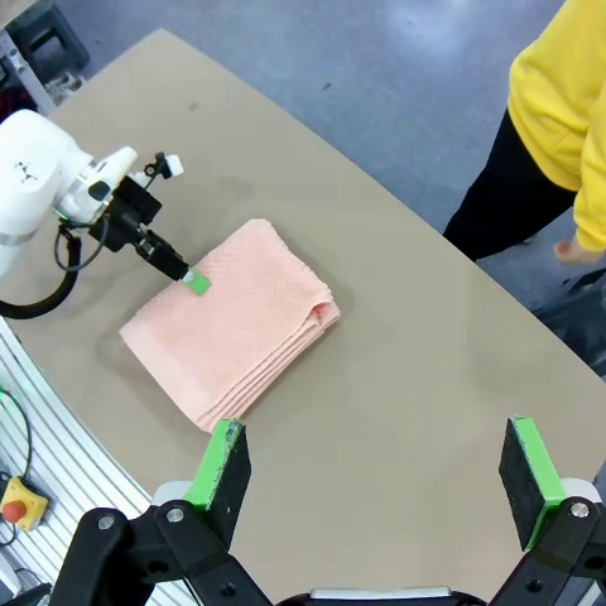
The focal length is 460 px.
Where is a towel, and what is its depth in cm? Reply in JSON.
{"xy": [215, 347], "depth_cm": 59.6}
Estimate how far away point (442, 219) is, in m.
1.718
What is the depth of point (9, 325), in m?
0.613
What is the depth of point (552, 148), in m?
0.718
